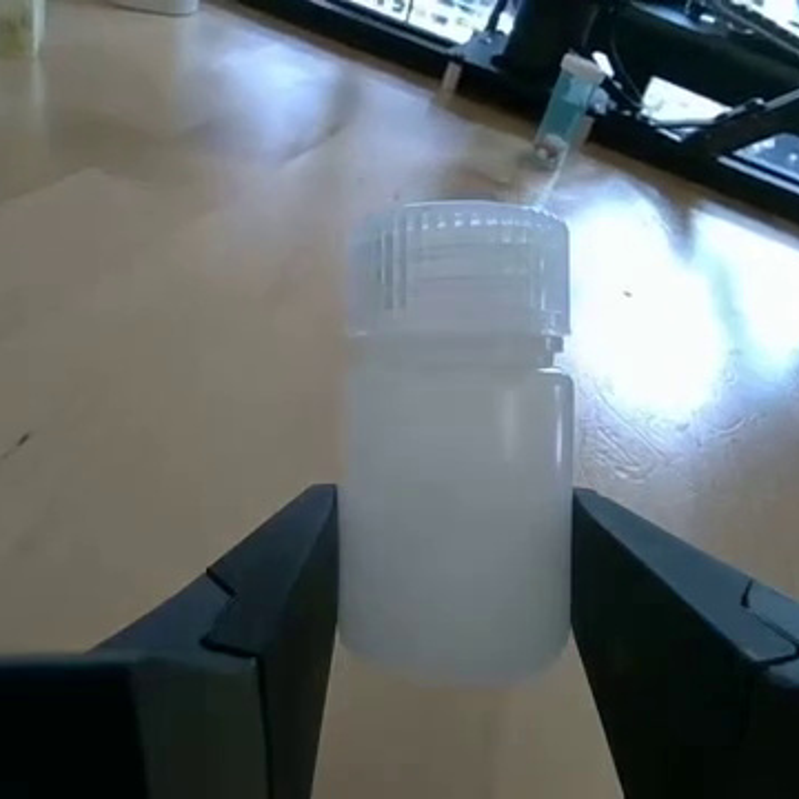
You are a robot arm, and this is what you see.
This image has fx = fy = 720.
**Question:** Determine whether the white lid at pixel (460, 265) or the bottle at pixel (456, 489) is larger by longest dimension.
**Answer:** The bottle.

